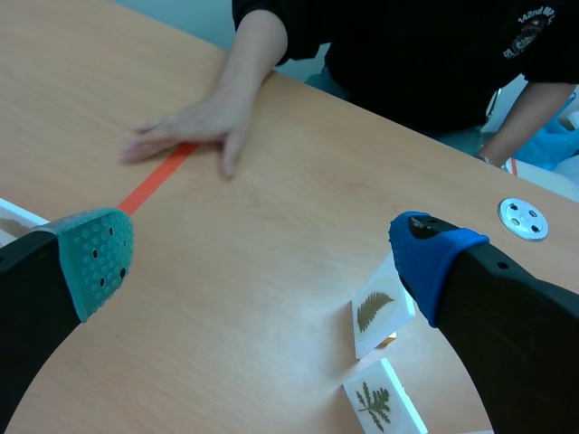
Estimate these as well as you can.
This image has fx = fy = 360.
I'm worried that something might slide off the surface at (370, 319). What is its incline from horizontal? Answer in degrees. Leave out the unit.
86
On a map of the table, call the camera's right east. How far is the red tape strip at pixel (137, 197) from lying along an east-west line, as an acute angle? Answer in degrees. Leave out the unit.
65
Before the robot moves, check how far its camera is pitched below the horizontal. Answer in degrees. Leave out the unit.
53
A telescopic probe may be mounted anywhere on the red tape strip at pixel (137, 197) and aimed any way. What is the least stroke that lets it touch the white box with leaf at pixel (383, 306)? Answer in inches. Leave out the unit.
10.4
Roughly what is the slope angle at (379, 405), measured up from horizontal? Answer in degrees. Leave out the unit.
89
